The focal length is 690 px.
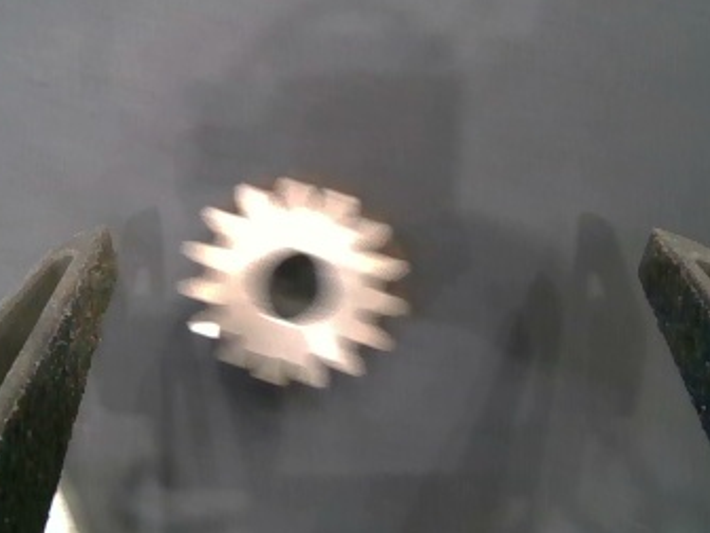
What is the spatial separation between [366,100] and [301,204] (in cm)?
3.0

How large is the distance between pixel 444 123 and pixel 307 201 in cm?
3.7

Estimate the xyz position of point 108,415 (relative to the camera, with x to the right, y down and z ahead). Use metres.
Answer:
(-0.062, 0.038, 0.168)

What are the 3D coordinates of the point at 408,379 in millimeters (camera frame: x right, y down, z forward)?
(13, 28, 167)

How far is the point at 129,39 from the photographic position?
14.9 centimetres

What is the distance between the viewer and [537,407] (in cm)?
17.0

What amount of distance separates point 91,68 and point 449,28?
3.10 inches

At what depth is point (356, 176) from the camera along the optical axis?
0.156 meters

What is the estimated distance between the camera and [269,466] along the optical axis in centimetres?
17.2

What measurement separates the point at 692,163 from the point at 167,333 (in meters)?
0.126

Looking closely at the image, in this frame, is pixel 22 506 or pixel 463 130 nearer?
pixel 22 506

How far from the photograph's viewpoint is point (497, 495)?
0.574ft

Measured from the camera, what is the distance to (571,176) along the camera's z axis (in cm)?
15.7

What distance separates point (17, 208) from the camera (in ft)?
0.513

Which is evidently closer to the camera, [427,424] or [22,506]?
[22,506]

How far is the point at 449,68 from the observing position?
5.97 inches

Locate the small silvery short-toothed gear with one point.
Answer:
(294, 284)

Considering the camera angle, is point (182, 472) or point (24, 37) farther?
point (182, 472)
